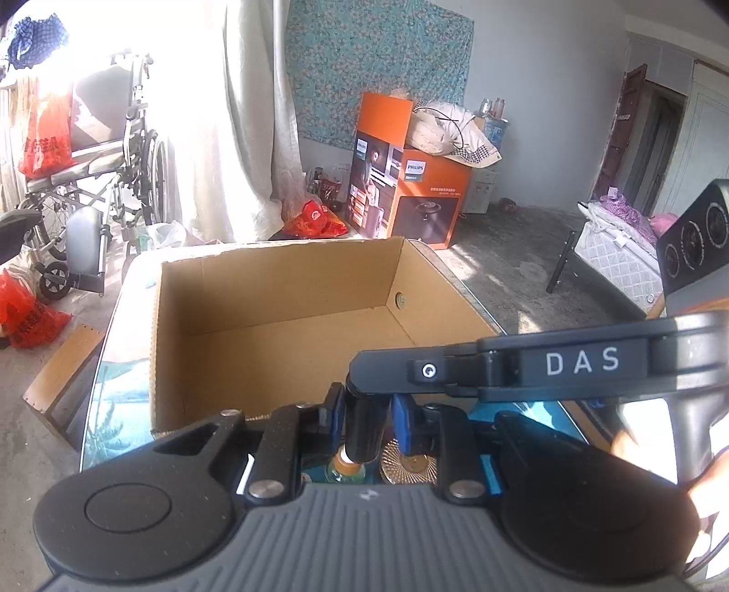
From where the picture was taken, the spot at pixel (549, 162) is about 2.57 m away.
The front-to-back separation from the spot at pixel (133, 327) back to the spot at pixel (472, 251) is 1.47 m.
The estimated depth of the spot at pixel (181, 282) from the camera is 0.35 m.
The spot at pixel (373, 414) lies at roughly 0.14 m from the camera.
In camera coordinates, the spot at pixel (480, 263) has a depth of 1.75 m.
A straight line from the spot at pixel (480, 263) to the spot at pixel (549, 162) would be 1.72 m long.
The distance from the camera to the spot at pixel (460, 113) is 1.43 m.
